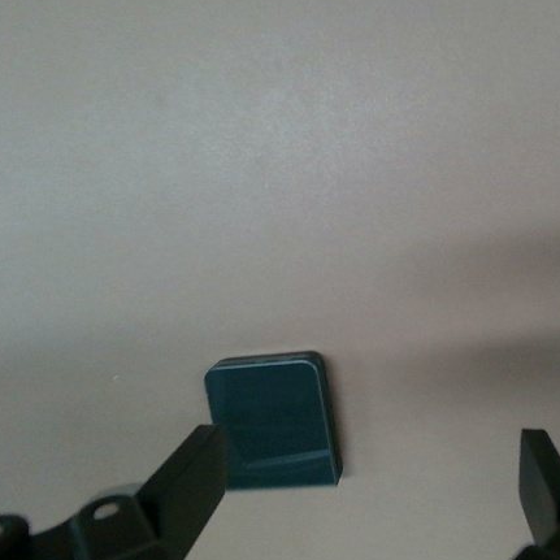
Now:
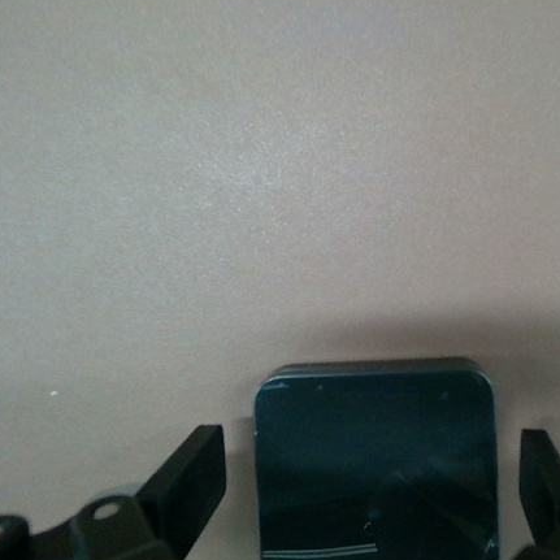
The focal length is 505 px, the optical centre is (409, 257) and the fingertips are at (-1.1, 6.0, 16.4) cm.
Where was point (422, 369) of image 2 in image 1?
[284, 362]
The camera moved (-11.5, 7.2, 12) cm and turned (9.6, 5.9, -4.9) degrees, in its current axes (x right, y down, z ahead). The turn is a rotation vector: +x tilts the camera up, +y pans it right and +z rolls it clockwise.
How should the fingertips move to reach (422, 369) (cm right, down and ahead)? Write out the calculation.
Match in image 1: (284, 362)
Lens distortion: small
With the camera's turn undone = (284, 362) rotated by (-9.6, -5.9, 4.9) degrees = (206, 445)
Disparity in x = 206 − 422 = -216 px
Pixels from centre = 206 − 409 = -203 px
Depth = (focal length × move right − pixels from centre × move ahead) ÷ disparity = (505 × (-11.5) − (-203) × 12) ÷ (-216) = (-5807.5 − (-2436)) ÷ (-216) = -3371.5 ÷ (-216) = 15.6 cm
Right of the camera = (x − centre x) × depth ÷ focal length = (422 − 409) × 15.6 ÷ 505 = 0.4 cm
Down from the camera = (y − centre y) × depth ÷ focal length = (369 − 257) × 15.6 ÷ 505 = 3.5 cm
Offset = (right, down, depth) − fingertips = (0.4, 3.5, 15.6) − (-1.1, 6.0, 16.4) = (1.5, -2.5, -0.8) cm
Between the fingers? no
